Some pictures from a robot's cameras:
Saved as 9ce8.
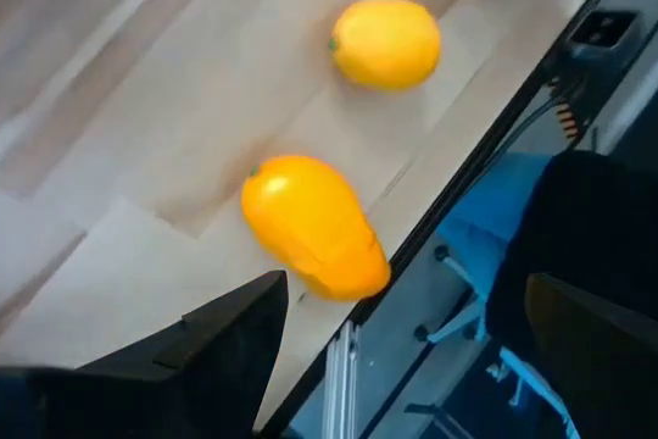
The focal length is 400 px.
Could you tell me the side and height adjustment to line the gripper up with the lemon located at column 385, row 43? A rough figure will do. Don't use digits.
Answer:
left by one centimetre, then up by seven centimetres
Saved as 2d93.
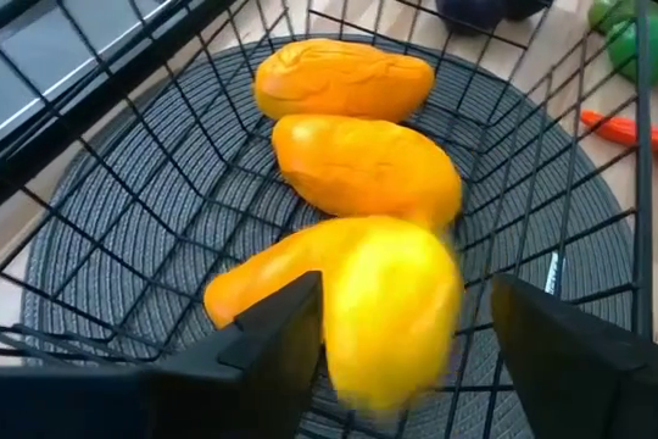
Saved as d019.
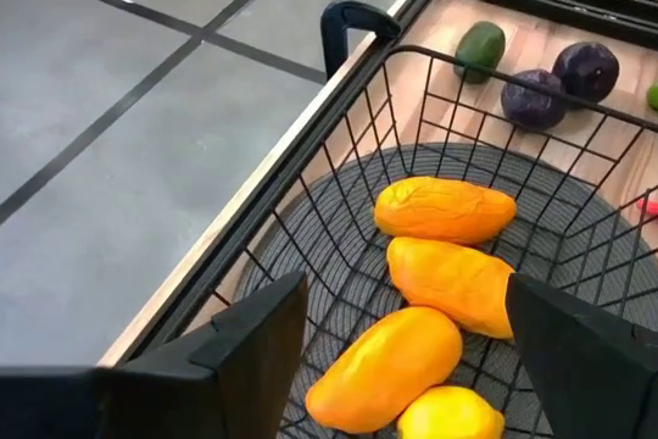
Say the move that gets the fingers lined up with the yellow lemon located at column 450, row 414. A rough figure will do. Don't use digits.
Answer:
right by three centimetres, then down by fourteen centimetres
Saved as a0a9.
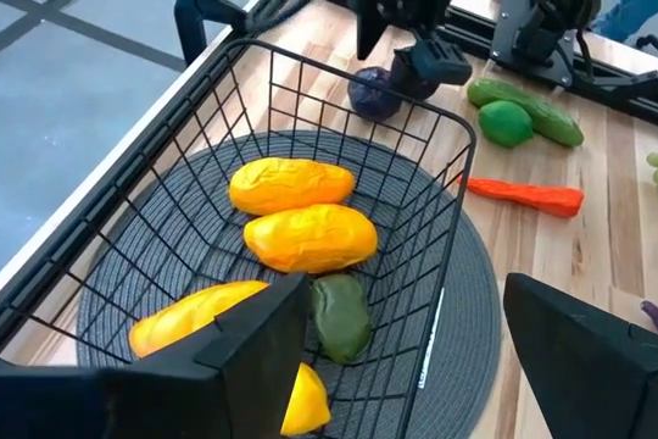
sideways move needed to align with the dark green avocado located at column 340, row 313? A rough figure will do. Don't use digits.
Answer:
left by four centimetres
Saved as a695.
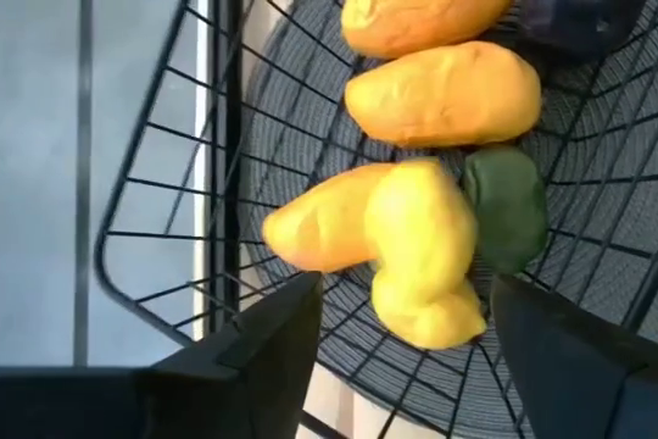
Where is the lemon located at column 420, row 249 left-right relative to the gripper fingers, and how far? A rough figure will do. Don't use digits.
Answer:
right by one centimetre
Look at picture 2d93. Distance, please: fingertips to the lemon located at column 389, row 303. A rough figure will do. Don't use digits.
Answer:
two centimetres
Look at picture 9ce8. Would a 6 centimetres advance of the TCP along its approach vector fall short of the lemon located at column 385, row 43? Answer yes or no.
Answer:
yes
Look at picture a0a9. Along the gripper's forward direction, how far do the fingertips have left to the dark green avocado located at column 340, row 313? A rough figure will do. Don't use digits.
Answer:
seventeen centimetres
